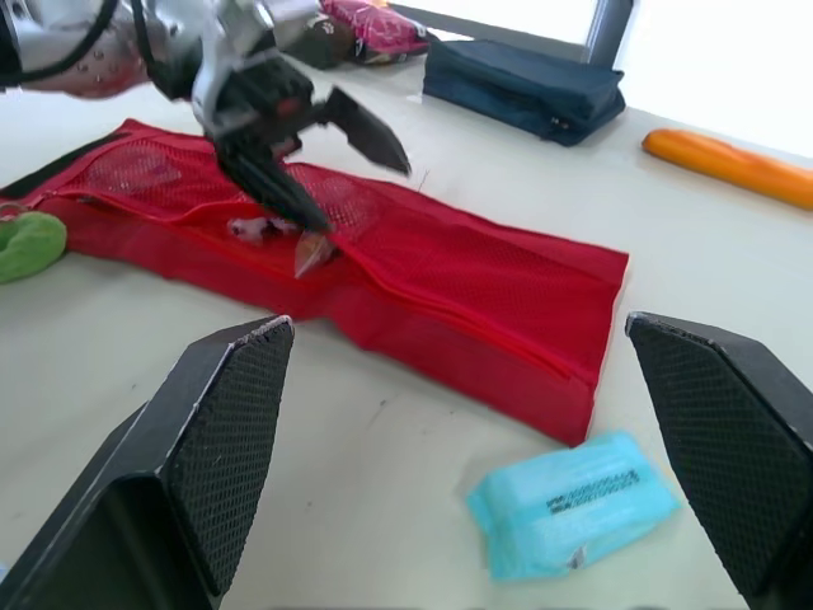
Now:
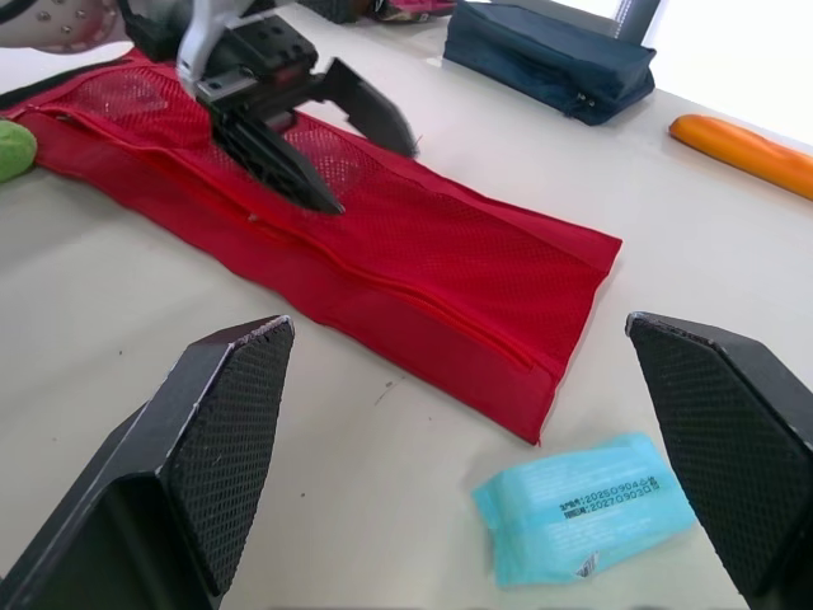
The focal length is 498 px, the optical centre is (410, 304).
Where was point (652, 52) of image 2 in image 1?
[620, 74]
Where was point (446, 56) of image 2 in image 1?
[425, 92]
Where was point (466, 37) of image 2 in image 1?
[443, 73]
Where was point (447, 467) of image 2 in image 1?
[441, 474]
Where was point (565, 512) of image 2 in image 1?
[551, 508]
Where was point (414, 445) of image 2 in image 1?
[409, 456]
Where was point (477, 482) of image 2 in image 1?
[469, 487]
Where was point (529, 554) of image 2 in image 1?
[519, 549]
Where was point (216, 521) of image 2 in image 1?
on the gripper
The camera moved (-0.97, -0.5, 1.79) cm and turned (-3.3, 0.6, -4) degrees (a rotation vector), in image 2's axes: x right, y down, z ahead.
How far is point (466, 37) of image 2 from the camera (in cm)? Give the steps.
In image 1: (443, 73)
Lens distortion: small
With the camera's turn undone = (443, 73) rotated by (3.3, -0.6, 4) degrees = (456, 40)
Disparity in x = 456 - 466 = -10 px
Pixels from centre = 456 - 410 = 46 px
Depth = (focal length * move right - pixels from centre * move ahead) / disparity = (498 * (-0.97) - 46 * 1.79) / (-10) = (-483.06 - 82.34) / (-10) = -565.4 / (-10) = 56.5 cm
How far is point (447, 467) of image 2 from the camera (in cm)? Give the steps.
In image 1: (441, 474)
Lens distortion: small
With the camera's turn undone = (441, 474) rotated by (3.3, -0.6, 4) degrees = (425, 444)
Disparity in y = 444 - 467 = -23 px
Pixels from centre = 444 - 304 = 140 px
Depth = (focal length * move down - pixels from centre * move ahead) / disparity = (498 * (-0.5) - 140 * 1.79) / (-23) = (-249 - 250.6) / (-23) = -499.6 / (-23) = 21.7 cm
